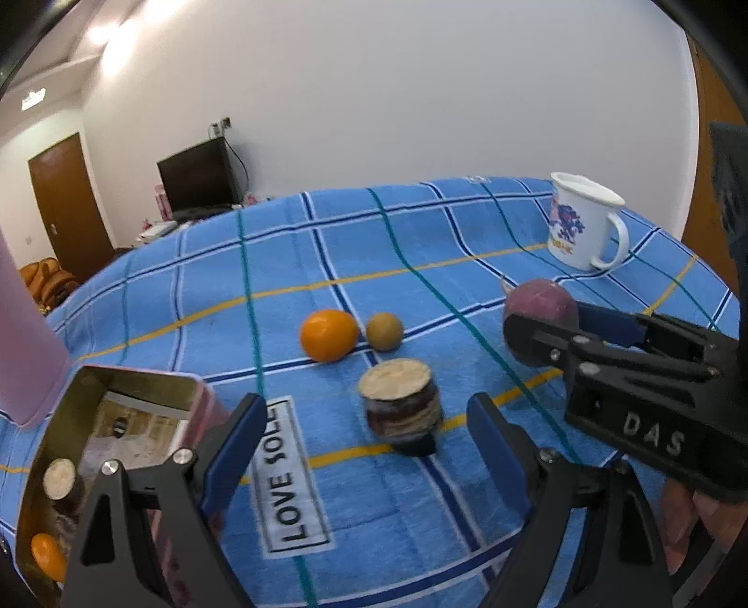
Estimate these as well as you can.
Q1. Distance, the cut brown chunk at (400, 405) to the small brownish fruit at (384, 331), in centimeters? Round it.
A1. A straight line from the cut brown chunk at (400, 405) to the small brownish fruit at (384, 331) would be 7 cm long.

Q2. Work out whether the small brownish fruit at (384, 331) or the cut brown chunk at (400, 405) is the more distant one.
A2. Comparing the small brownish fruit at (384, 331) with the cut brown chunk at (400, 405), the object at greater depth is the small brownish fruit.

